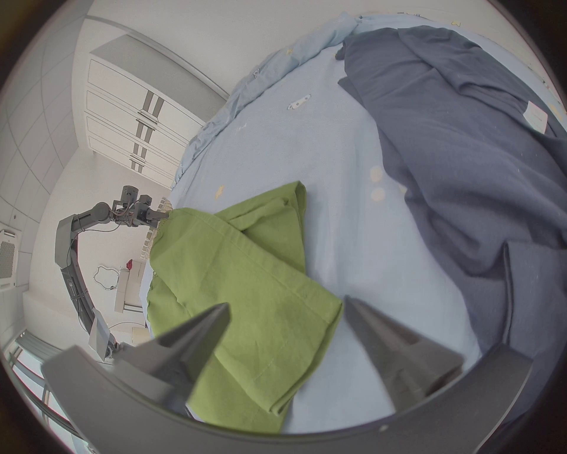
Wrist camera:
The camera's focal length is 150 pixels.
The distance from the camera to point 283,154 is 19 cm.
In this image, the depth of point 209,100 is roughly 114 cm.
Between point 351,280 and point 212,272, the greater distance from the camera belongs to point 212,272.
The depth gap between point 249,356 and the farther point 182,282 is 9 cm.
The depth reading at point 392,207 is 9 cm.
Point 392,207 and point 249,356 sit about 15 cm from each other.
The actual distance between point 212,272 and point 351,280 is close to 14 cm.
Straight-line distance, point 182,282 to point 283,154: 23 cm.
